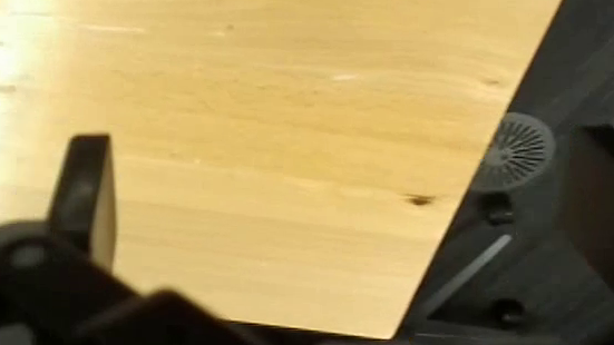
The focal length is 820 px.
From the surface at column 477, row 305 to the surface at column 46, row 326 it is 1.81 m.
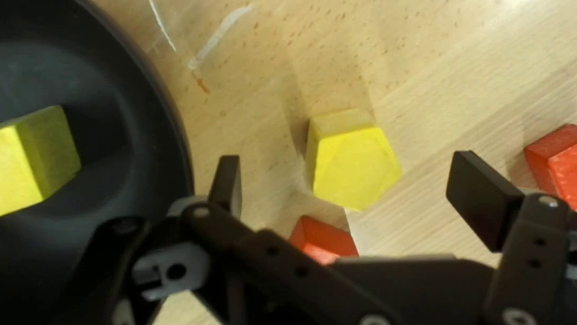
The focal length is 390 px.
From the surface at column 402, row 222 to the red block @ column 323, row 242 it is 0.05 m.
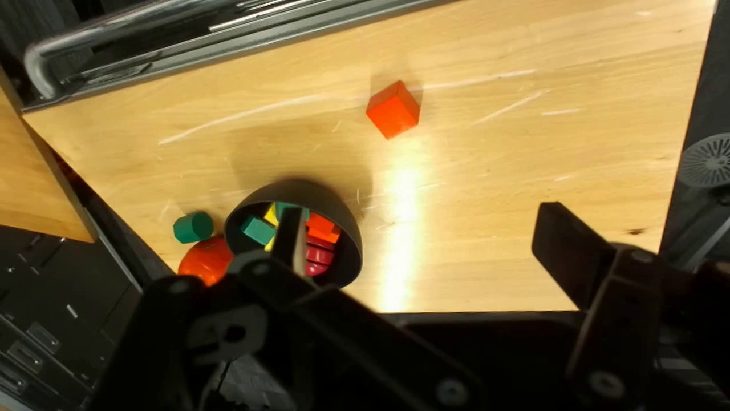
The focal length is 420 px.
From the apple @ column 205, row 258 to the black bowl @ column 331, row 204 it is 0.23 m.
